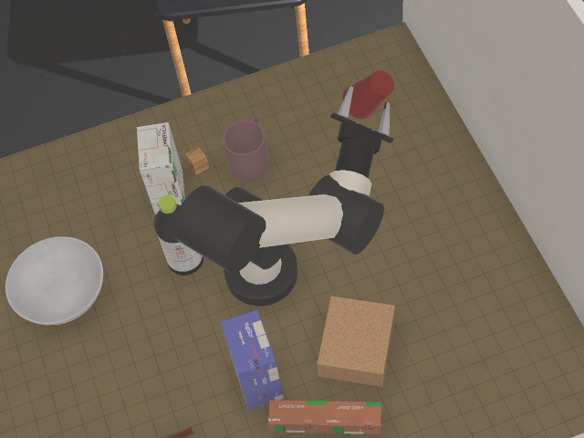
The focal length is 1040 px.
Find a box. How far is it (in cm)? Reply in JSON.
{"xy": [253, 359], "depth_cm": 169.5}
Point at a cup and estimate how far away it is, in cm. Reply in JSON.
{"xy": [370, 94], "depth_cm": 194.6}
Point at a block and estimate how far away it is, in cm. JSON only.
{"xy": [197, 161], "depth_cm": 206.3}
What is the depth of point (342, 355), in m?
1.803
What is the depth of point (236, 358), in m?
1.699
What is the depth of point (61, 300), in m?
1.962
